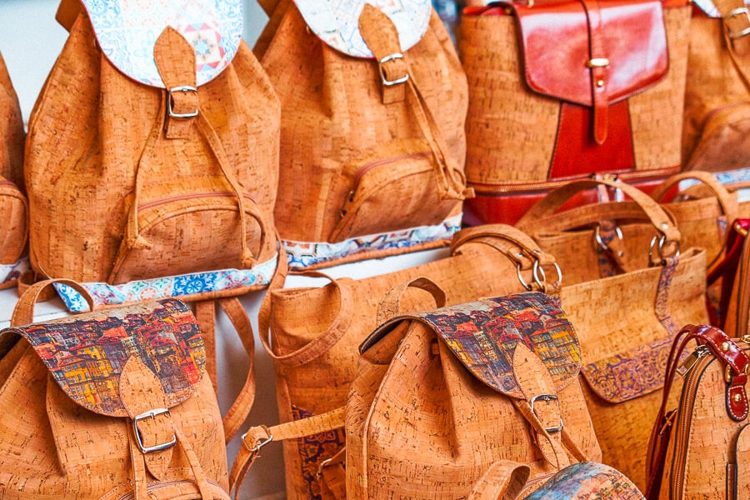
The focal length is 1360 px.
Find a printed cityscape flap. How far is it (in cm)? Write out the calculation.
Position in the image: (502, 337)
Opposite edges: (378, 328), (578, 345)
Size in the image = √((578 - 378)² + (345 - 328)²) = 201 px
Actual size ≈ 20.0 cm
Distance = focal length × actual size / size in the image = 1360 × 20.0 / 201 = 135.3 cm
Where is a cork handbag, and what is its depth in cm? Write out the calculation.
Position in the image: (635, 339)
Opposite edges: (607, 464), (657, 204)
Size in the image = √((657 - 607)² + (464 - 204)²) = 265 px
Actual size ≈ 30.8 cm
Distance = focal length × actual size / size in the image = 1360 × 30.8 / 265 = 158.1 cm
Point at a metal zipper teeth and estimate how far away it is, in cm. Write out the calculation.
Position in the image: (567, 180)
Opposite edges: (475, 190), (677, 170)
Size in the image = √((677 - 475)² + (190 - 170)²) = 203 px
Actual size ≈ 27.1 cm
Distance = focal length × actual size / size in the image = 1360 × 27.1 / 203 = 181.6 cm
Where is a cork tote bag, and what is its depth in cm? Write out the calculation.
Position in the image: (630, 226)
Opposite edges: (522, 229), (737, 212)
Size in the image = √((737 - 522)² + (229 - 212)²) = 216 px
Actual size ≈ 27.4 cm
Distance = focal length × actual size / size in the image = 1360 × 27.4 / 216 = 172.5 cm
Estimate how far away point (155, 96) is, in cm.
145.8
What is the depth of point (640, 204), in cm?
162.1
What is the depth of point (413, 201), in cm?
162.9
